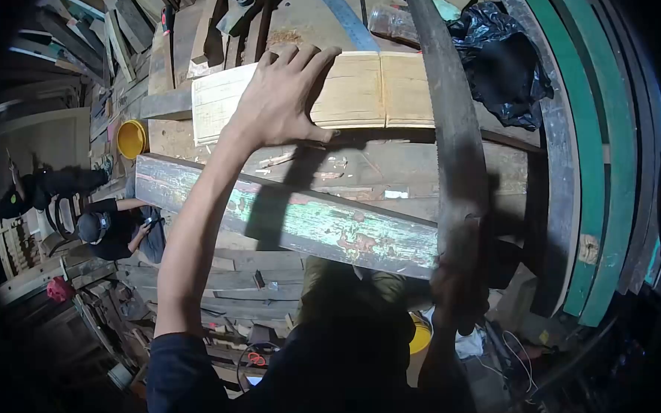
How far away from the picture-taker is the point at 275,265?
4.634ft

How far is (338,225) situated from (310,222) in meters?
0.050

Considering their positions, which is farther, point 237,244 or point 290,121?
point 237,244

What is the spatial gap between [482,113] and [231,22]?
468 mm

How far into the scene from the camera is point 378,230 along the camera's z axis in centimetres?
39.3

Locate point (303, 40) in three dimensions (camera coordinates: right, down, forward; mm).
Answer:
(-50, -320, 354)

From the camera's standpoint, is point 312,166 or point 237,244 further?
point 237,244

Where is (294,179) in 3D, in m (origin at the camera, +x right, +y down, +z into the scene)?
(-0.068, -0.051, 0.433)

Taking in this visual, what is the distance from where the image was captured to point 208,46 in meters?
0.330

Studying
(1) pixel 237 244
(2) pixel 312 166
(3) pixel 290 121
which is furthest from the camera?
(1) pixel 237 244

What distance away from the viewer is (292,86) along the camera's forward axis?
0.227 metres

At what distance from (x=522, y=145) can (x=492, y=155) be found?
0.102 meters

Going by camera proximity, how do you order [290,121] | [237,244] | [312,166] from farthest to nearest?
[237,244] → [312,166] → [290,121]

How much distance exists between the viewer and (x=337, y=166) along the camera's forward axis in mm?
418

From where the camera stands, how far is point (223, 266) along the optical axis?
1.441m

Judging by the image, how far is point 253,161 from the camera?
42.4 cm

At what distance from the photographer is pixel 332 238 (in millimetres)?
403

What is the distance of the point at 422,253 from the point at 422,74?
0.308 metres

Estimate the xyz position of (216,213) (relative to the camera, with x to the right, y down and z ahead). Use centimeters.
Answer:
(-13.6, 0.8, 24.9)

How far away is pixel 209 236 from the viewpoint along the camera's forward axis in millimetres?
248

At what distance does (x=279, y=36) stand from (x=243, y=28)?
0.077 metres

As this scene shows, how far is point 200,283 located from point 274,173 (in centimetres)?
25.3

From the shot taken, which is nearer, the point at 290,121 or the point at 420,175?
the point at 290,121
